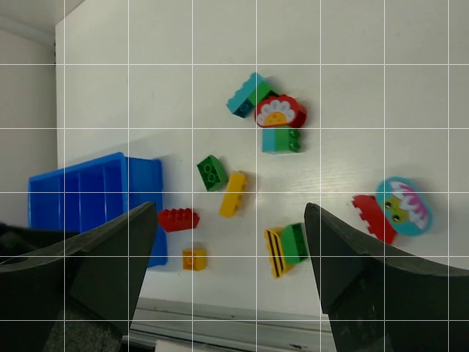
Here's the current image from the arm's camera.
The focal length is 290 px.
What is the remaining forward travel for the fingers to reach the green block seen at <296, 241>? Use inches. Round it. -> 3 in
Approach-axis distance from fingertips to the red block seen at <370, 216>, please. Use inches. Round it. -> 3 in
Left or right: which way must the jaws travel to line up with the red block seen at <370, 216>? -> right
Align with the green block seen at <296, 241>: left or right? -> right
